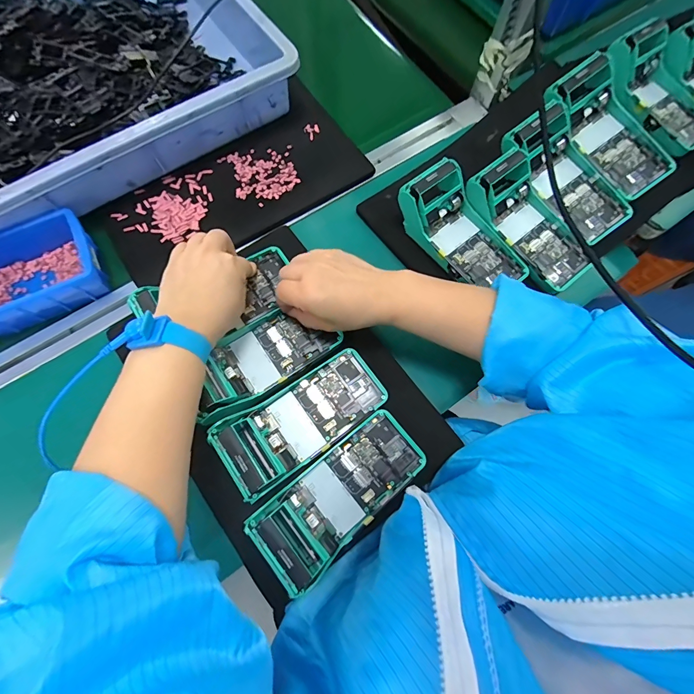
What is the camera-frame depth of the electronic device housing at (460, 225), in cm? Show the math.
Opposite edges: (440, 160), (521, 280)
True size across the view: about 17.3 cm
Size in the image = sqrt((521 - 440)^2 + (280 - 160)^2) = 145 px
Focal length: about 360 px
Distance from the camera = focal length * true size / size in the image = 360 * 17.3 / 145 = 43.0 cm
